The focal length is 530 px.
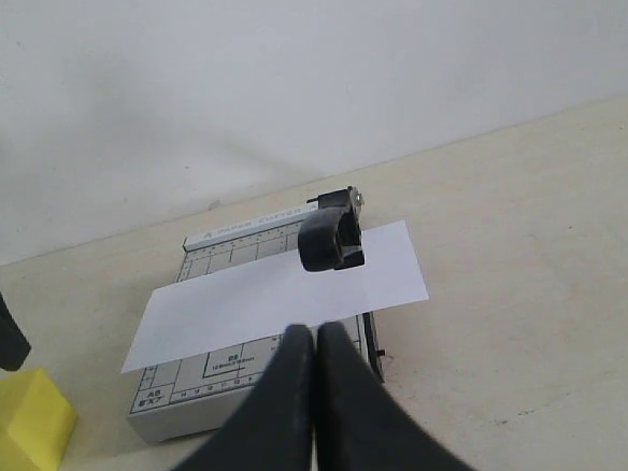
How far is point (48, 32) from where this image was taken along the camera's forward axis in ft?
1.913

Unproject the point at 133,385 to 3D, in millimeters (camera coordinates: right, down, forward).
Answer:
(-158, 131, 472)

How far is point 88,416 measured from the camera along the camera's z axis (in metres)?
0.458

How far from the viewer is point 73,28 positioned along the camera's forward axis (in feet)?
1.905

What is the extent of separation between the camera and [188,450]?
39.4cm

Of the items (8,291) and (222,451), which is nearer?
(222,451)

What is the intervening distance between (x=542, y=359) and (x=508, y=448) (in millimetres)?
71

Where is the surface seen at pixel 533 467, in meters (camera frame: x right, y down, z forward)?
(0.123, 0.130, 0.304)

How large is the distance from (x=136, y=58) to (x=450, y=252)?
40.7 cm

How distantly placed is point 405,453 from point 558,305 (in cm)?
36.5

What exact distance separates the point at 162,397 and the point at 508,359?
246mm

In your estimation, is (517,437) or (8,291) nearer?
(517,437)

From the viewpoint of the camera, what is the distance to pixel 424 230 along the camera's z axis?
20.70 inches

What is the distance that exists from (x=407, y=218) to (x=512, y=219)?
0.105 meters

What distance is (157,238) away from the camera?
0.705 metres

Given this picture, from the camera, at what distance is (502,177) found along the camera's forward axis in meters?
0.560

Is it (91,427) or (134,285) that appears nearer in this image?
(91,427)

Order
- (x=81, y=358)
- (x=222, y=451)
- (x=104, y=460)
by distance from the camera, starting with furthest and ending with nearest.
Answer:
1. (x=81, y=358)
2. (x=104, y=460)
3. (x=222, y=451)

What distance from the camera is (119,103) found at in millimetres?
632

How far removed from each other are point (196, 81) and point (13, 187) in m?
0.295

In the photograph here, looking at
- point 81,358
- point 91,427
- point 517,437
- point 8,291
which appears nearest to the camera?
point 517,437

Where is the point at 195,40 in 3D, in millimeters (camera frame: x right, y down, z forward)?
(-132, -217, 587)

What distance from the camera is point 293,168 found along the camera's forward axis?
0.684 m
